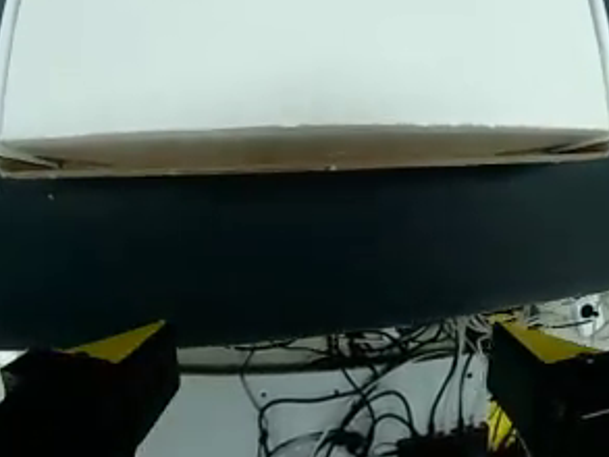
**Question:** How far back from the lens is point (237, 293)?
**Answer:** roughly 6.0 in

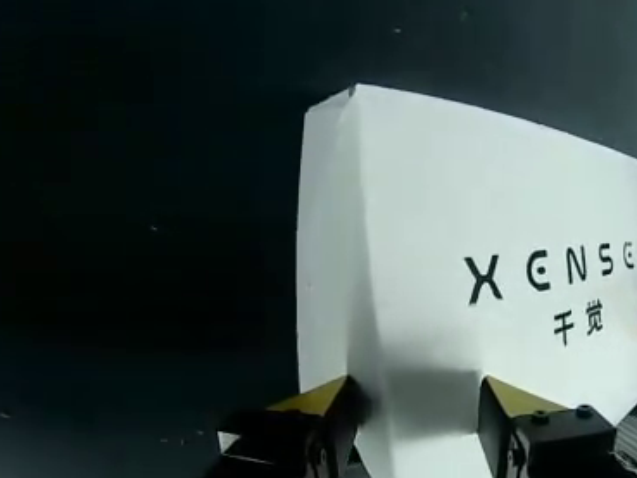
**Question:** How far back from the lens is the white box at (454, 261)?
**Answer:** roughly 4.2 in

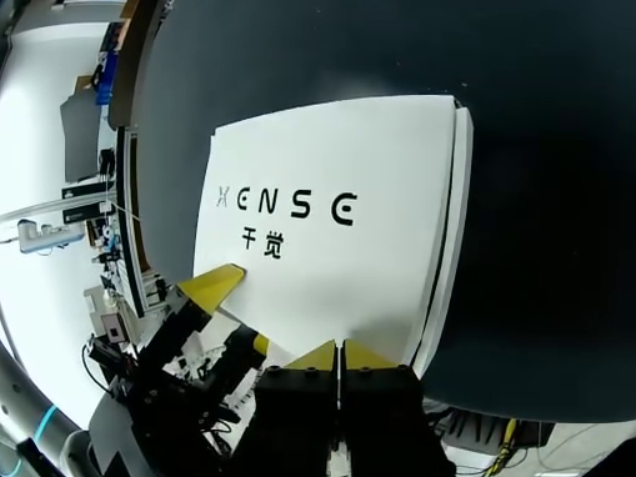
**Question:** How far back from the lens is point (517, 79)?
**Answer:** roughly 3.7 in

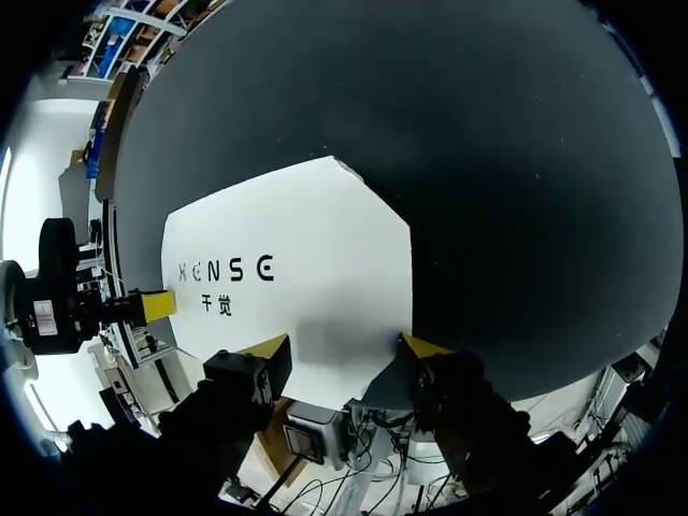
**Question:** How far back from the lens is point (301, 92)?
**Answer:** roughly 6.1 in

